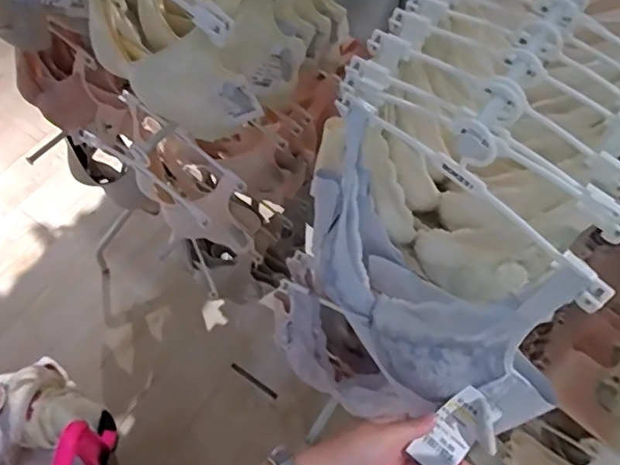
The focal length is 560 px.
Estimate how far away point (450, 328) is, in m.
0.469
